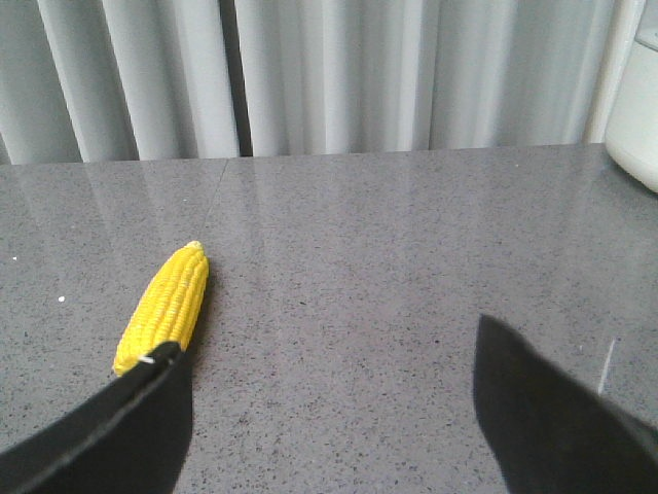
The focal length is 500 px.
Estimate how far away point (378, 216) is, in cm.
60.4
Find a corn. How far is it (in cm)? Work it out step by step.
Location: (166, 314)
Opposite edges: (141, 300), (193, 326)
Size in the image = sqrt((193 - 141)^2 + (326 - 300)^2) = 58 px
Real size: about 4.6 cm
Depth = focal length * real size / size in the image = 500 * 4.6 / 58 = 39.7 cm
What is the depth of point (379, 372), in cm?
39.5
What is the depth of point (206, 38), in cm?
68.6
